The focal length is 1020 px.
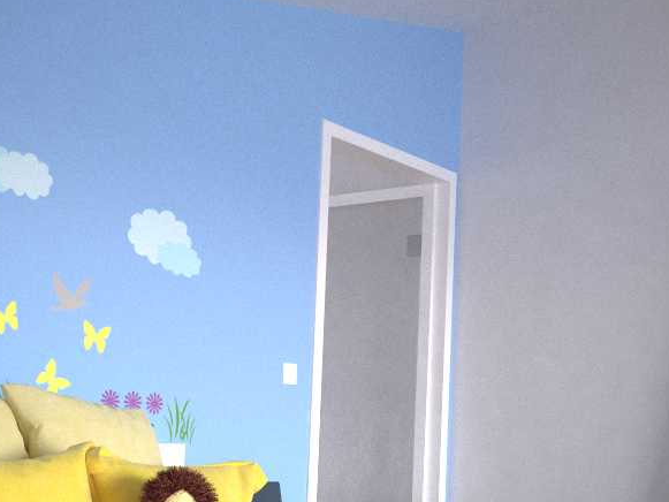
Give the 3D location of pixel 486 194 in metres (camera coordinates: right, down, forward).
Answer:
(0.71, -0.26, 4.95)

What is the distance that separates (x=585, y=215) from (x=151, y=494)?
2.85m

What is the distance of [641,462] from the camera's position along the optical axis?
4277 mm

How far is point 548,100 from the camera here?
484cm

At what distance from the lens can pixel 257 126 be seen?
392 centimetres

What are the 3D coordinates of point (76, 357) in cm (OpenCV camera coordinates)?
(-81, 33, 314)

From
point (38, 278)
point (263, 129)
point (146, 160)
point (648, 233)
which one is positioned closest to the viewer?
point (38, 278)

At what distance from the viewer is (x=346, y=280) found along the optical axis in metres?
5.20

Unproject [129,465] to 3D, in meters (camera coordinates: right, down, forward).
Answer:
(-0.52, 0.54, 2.52)

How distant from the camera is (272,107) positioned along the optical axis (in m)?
4.00

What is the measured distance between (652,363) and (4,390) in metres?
2.75

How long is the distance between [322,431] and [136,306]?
2006mm

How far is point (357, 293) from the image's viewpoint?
16.9 feet

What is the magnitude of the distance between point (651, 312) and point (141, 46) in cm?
236

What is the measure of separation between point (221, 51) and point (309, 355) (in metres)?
1.20

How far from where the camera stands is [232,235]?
3.76m

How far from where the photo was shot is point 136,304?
3358 millimetres

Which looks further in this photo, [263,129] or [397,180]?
[397,180]

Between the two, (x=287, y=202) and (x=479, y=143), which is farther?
(x=479, y=143)

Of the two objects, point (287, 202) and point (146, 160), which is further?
point (287, 202)

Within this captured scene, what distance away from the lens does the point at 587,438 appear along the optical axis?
175 inches

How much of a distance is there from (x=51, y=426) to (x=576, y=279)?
8.79ft

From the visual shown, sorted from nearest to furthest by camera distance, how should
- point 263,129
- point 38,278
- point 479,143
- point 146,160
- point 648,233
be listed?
point 38,278, point 146,160, point 263,129, point 648,233, point 479,143
